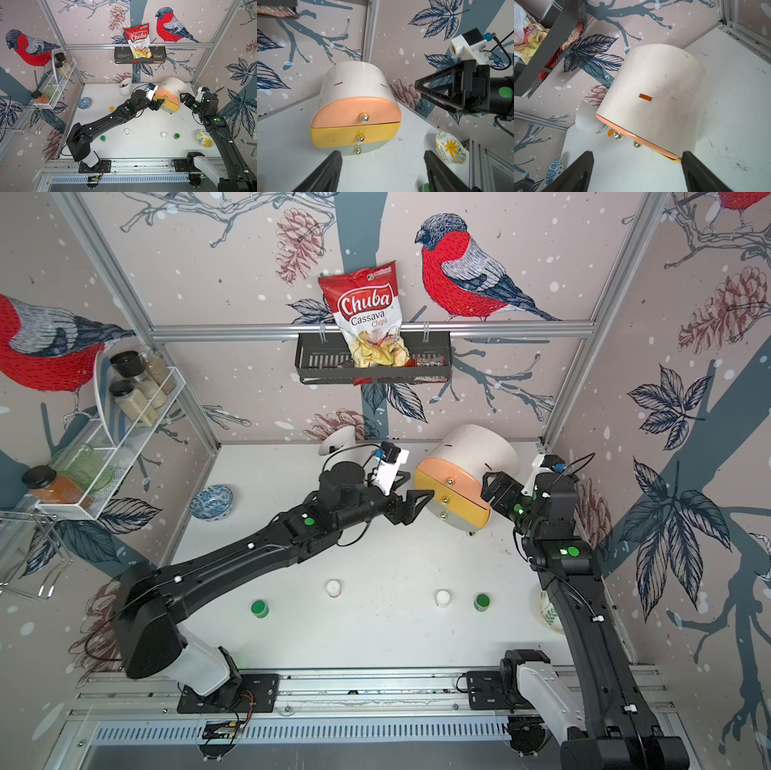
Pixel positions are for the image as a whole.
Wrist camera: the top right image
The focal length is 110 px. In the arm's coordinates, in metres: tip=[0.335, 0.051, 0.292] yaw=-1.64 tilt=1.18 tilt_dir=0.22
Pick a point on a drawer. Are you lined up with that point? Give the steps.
Drawer: pixel (656, 74)
Spot straight below the gripper: (699, 171)
Error right in the picture ≈ 0.014 m, ignoring height (the point only appears left of the landing spot because of the viewpoint)
Error up in the picture ≈ 0.122 m
Picture right, in the arm's axes = (cos(yaw), sin(yaw)) = (cos(-1.64), sin(-1.64)) = (-0.069, -0.998)
Picture up, in the arm's axes = (-sin(yaw), cos(yaw)) = (0.998, -0.069)
Move = error right * picture right + error up * picture up = 0.014 * (-0.069, -0.998) + 0.122 * (0.998, -0.069) = (0.121, -0.022) m
Goal = tip + move = (0.335, 0.051) + (0.121, -0.022) = (0.456, 0.029) m
Length of the move = sqrt(0.121^2 + (-0.022)^2) = 0.123 m
Lined up (within 0.02 m)? 0.123 >= 0.02, so no
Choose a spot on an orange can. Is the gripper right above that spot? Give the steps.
Orange can: pixel (610, 132)
Spot straight below the gripper: (699, 171)
Error right in the picture ≈ -0.328 m
Error up in the picture ≈ 0.144 m
Picture right, in the arm's axes = (cos(yaw), sin(yaw)) = (cos(-1.64), sin(-1.64)) = (-0.069, -0.998)
Picture up, in the arm's axes = (-sin(yaw), cos(yaw)) = (0.998, -0.069)
Move = error right * picture right + error up * picture up = -0.328 * (-0.069, -0.998) + 0.144 * (0.998, -0.069) = (0.166, 0.317) m
Goal = tip + move = (0.335, 0.051) + (0.166, 0.317) = (0.501, 0.368) m
Length of the move = sqrt(0.166^2 + 0.317^2) = 0.358 m
Lined up (within 0.02 m)? 0.358 >= 0.02, so no
